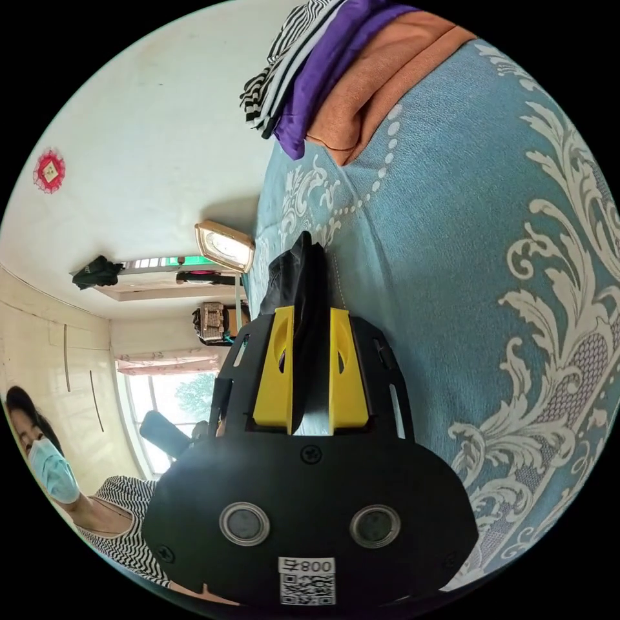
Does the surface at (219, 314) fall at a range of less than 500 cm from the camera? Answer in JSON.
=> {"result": true}
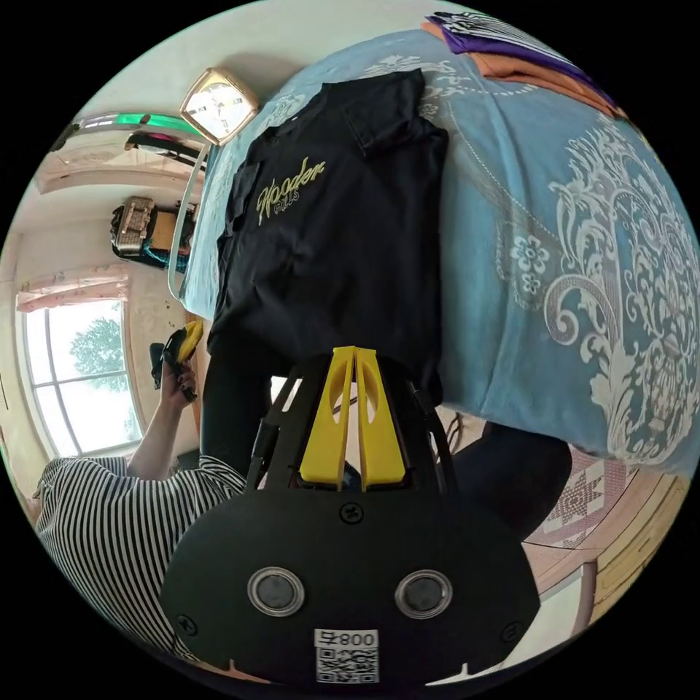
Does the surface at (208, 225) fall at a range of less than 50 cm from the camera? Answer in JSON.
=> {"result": false}
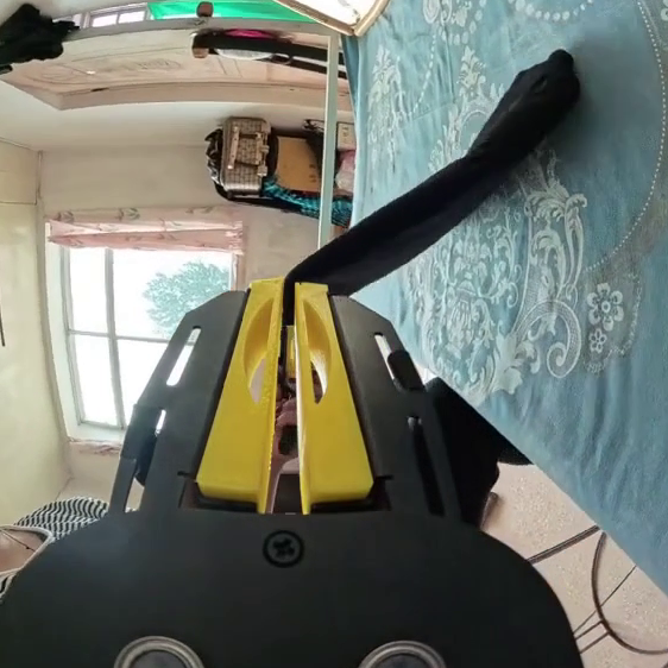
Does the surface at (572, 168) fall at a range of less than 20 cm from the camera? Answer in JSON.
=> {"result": false}
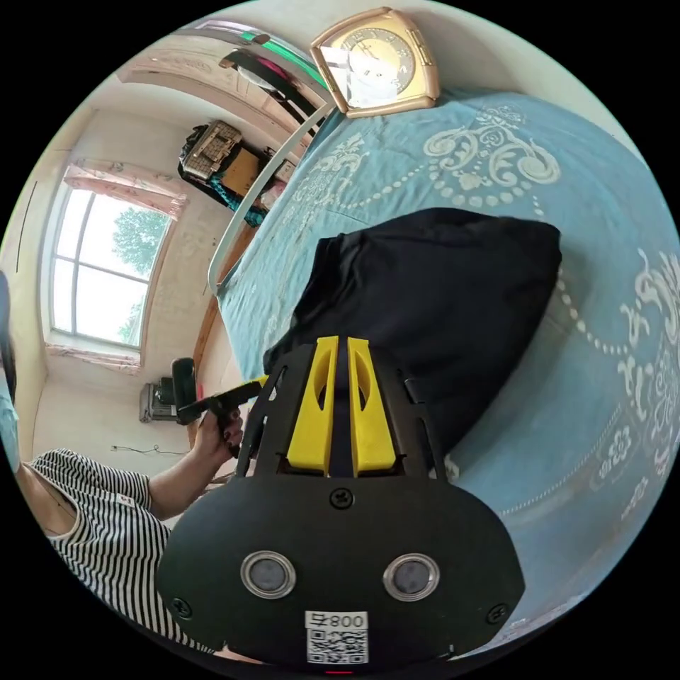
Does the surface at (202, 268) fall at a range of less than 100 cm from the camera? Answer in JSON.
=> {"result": false}
